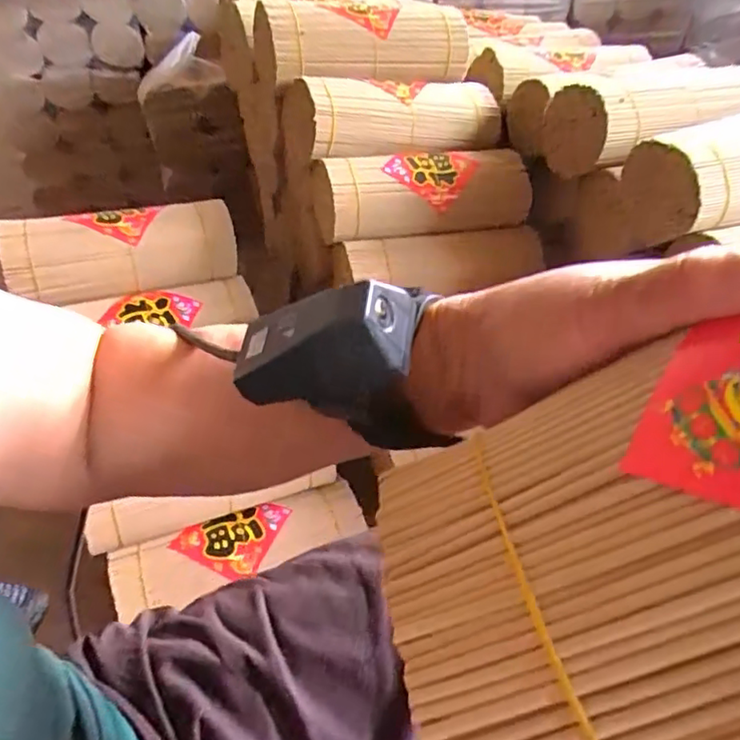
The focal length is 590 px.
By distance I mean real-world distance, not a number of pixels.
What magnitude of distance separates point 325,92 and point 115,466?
2.326 feet

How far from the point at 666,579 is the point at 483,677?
1.93 inches

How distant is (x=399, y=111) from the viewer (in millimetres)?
887

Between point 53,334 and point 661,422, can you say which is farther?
point 53,334

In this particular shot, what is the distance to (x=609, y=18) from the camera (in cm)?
187.0

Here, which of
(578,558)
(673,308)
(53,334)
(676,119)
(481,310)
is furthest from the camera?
(676,119)

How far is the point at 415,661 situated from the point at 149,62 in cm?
197.8

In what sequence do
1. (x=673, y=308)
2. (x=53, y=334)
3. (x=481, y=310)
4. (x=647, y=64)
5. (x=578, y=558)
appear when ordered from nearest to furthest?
(x=578, y=558), (x=673, y=308), (x=481, y=310), (x=53, y=334), (x=647, y=64)

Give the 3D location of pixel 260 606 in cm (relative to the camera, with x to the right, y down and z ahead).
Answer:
(-6.1, 13.2, 33.8)

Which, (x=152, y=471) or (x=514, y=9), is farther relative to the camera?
(x=514, y=9)

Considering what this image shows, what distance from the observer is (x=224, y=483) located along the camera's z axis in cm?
29.5

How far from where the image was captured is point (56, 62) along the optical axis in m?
1.713

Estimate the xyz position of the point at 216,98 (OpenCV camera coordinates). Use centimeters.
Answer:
(-40.7, -72.5, 158.9)

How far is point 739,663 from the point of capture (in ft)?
0.392

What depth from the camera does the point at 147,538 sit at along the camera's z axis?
776 mm

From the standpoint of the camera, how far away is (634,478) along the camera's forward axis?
0.145 meters

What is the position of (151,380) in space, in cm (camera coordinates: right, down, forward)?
(-9.7, 0.4, 27.1)

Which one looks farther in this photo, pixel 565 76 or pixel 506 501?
pixel 565 76

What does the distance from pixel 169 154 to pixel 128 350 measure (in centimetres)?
168.3

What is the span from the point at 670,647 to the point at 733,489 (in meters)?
0.038

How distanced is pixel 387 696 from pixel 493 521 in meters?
0.199

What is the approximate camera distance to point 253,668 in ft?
1.020

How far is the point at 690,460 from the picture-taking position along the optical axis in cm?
13.9
